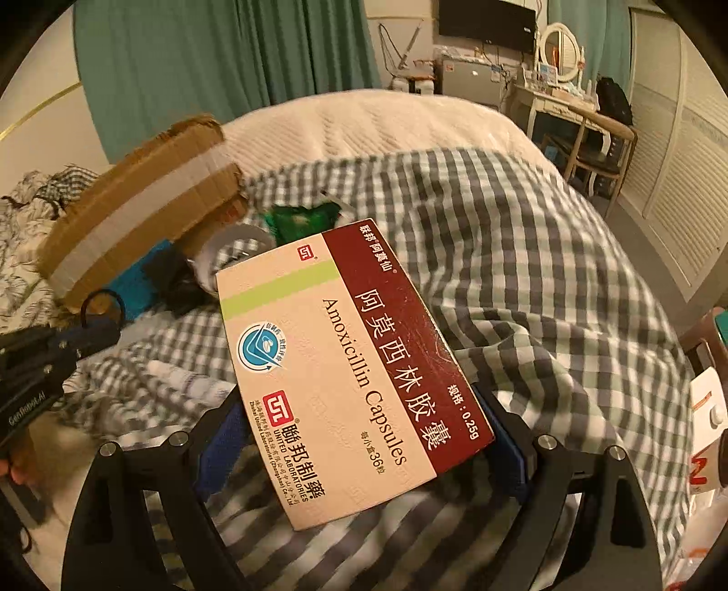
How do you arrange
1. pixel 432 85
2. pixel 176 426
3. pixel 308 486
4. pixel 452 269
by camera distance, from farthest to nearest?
pixel 432 85 > pixel 452 269 > pixel 176 426 > pixel 308 486

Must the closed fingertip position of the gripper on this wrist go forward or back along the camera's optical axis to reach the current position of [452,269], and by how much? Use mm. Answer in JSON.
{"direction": "forward", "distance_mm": 91}

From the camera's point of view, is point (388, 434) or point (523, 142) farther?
point (523, 142)

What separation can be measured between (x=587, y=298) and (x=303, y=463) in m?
0.201

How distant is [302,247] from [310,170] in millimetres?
267

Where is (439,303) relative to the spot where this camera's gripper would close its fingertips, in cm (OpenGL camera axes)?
(5.5, 3.8, -7.6)

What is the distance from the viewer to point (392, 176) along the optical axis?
0.279 metres

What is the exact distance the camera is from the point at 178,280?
242 mm

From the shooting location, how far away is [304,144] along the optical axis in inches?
15.14

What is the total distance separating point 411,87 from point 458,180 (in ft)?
5.586

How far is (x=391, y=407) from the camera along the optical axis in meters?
0.087

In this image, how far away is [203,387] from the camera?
0.647 ft

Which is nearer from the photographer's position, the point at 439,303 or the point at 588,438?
the point at 588,438

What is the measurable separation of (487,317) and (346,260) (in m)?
0.110

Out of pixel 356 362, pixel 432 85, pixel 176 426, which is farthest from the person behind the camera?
pixel 432 85

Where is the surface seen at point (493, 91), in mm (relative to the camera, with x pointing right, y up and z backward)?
(856, 1416, -1310)

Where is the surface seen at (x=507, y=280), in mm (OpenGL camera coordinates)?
(101, 17, -180)

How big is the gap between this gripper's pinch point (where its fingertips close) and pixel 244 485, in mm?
114

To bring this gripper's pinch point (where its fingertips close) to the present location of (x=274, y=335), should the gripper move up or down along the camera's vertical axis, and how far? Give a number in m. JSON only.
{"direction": "up", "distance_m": 0.025}

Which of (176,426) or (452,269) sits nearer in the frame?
(176,426)

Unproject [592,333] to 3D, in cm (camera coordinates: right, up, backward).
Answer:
(14.0, -1.8, -13.0)

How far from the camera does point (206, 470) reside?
6.1cm

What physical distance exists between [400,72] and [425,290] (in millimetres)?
1922

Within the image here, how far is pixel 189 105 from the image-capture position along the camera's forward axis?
1068mm

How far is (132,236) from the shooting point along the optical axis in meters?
0.220

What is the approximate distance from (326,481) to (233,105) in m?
2.289

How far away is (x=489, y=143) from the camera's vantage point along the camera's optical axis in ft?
1.332
